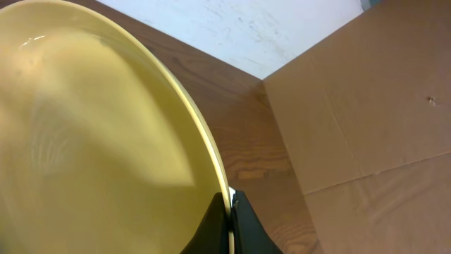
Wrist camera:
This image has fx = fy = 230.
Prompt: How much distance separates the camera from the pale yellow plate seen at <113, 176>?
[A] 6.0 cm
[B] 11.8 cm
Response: [B] 11.8 cm

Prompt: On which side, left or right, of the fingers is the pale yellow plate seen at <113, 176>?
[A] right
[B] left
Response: [B] left

